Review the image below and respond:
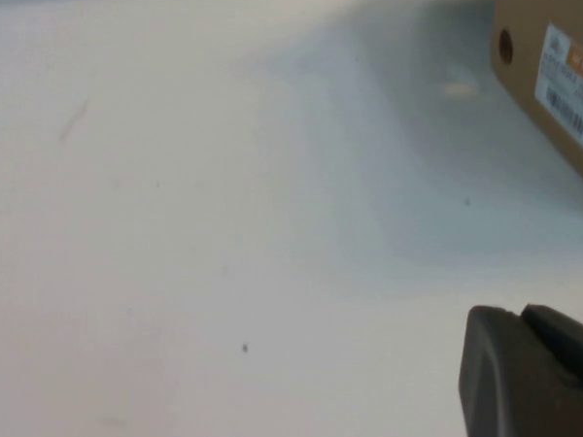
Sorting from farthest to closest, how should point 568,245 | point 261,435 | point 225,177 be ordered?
point 225,177
point 568,245
point 261,435

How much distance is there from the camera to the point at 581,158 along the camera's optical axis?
37.4 centimetres

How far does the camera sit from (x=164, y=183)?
1.310 feet

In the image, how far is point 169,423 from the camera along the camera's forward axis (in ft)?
0.845

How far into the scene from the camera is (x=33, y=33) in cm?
61.8

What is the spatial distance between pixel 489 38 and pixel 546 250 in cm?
28.8

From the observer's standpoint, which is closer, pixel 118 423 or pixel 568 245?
pixel 118 423

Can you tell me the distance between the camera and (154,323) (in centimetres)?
30.2

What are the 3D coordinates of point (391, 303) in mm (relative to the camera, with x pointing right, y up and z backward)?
(52, -44, -306)

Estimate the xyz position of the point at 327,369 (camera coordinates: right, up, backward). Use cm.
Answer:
(1.7, -7.1, -27.5)

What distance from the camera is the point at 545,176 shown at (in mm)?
382

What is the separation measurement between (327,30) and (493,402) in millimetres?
550

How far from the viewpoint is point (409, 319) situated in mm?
296

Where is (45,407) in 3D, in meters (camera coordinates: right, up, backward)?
(-0.112, -0.086, -0.267)

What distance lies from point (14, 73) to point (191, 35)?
169 mm

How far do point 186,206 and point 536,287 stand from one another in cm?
21.2

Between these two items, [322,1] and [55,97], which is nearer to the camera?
[55,97]

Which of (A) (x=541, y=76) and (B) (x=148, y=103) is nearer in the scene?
(A) (x=541, y=76)

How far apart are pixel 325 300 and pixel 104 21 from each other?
0.461 meters

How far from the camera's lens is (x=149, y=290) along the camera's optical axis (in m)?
0.321

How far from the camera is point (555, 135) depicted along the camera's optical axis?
0.401 meters

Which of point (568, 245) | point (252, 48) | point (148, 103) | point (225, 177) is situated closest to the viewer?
point (568, 245)

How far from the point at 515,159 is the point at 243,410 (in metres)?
0.252
